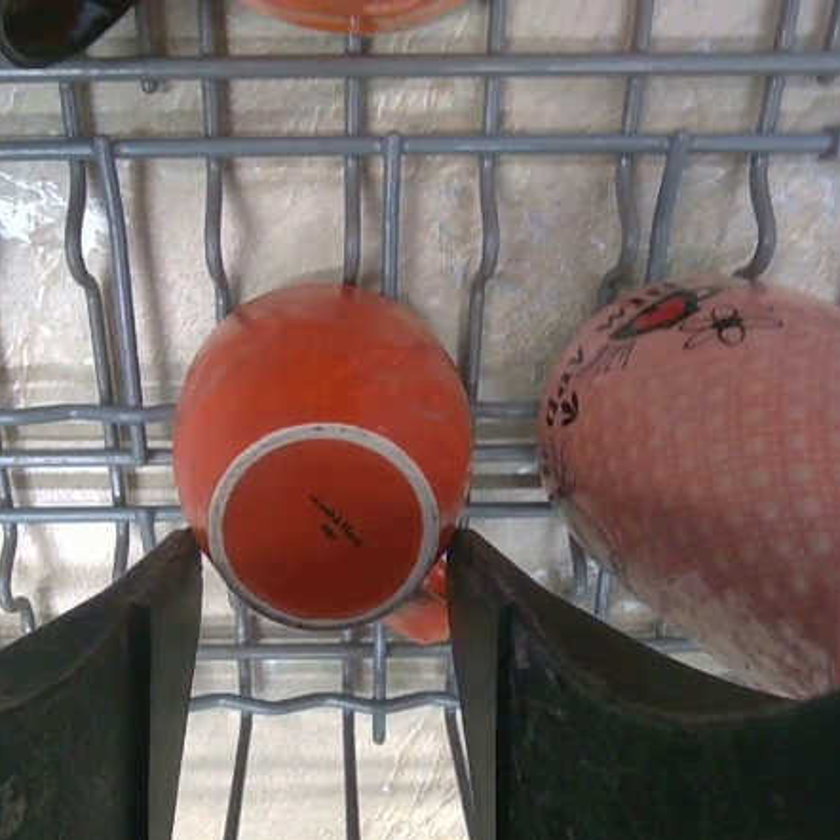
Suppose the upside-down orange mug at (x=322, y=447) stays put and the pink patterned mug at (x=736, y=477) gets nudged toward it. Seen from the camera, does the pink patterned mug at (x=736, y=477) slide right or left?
left
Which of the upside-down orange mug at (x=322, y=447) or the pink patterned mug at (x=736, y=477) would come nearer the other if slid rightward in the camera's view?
the upside-down orange mug
